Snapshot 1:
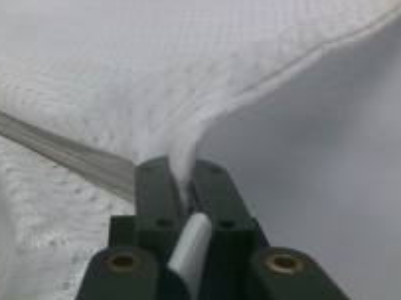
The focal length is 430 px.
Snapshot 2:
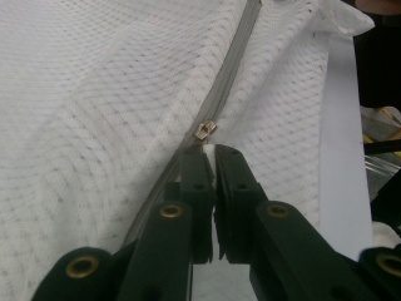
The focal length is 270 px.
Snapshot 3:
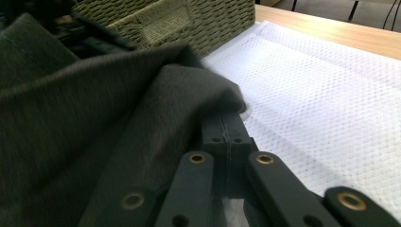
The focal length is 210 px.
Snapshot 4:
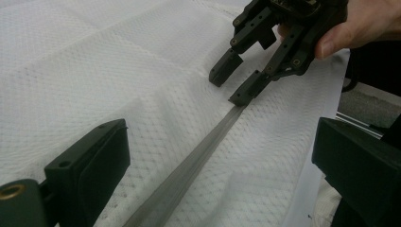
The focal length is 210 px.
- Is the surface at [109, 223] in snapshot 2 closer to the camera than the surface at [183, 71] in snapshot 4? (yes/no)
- Yes.
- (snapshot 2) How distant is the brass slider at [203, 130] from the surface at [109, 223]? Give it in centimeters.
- 6 centimetres.
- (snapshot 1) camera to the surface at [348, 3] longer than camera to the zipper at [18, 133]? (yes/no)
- Yes.
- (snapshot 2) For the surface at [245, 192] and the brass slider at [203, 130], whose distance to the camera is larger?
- The brass slider at [203, 130].
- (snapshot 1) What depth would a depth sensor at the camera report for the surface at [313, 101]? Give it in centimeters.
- 22 centimetres.
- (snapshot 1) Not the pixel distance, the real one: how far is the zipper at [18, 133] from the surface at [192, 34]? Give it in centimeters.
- 13 centimetres.
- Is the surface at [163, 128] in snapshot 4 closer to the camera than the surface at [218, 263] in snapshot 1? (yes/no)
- No.
